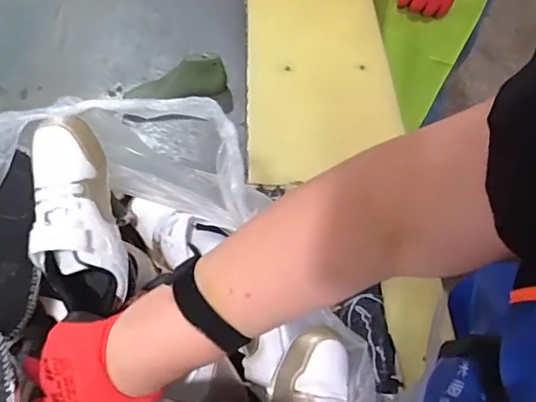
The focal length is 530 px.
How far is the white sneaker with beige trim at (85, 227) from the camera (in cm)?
48.4
